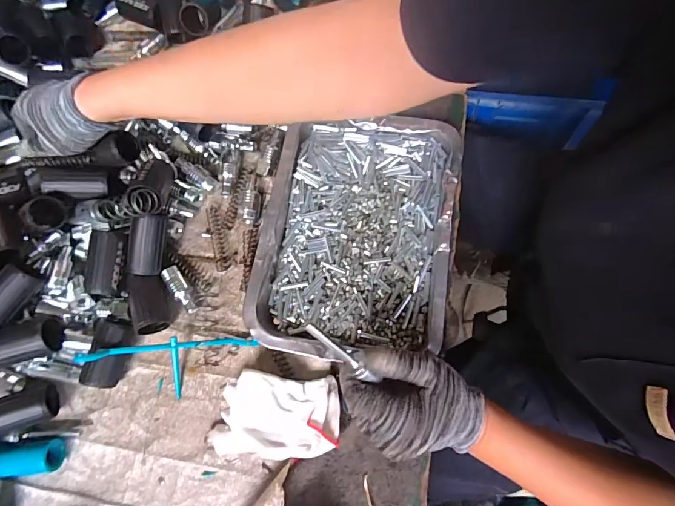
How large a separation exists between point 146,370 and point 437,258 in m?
0.32

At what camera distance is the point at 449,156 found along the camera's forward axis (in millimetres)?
409

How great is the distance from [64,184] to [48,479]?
0.29 m

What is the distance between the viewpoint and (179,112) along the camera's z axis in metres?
0.36

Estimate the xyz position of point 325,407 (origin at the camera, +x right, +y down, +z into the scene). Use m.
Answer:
(-0.011, 0.140, 0.360)

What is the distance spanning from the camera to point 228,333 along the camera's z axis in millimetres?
405

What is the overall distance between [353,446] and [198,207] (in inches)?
11.72

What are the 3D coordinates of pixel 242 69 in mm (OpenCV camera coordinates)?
(-79, -152, 329)

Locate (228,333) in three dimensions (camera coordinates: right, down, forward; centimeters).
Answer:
(-11.1, 8.2, 40.3)

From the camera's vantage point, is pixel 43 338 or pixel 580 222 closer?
pixel 580 222

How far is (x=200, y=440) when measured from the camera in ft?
1.25

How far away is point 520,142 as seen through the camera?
60.2 cm

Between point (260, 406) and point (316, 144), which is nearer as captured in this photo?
point (260, 406)

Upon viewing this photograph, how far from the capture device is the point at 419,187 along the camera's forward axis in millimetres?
406

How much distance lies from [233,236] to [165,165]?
10.4 cm

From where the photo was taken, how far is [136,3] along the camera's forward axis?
19.44 inches

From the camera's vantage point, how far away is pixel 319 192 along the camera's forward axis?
1.384ft

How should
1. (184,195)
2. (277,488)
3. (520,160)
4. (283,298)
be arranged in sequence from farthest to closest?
(520,160)
(184,195)
(283,298)
(277,488)

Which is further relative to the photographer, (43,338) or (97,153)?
(97,153)

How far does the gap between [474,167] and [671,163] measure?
0.40 metres

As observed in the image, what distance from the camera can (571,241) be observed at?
314mm

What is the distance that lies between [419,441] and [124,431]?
0.29 m

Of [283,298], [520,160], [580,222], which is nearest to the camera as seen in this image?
[580,222]
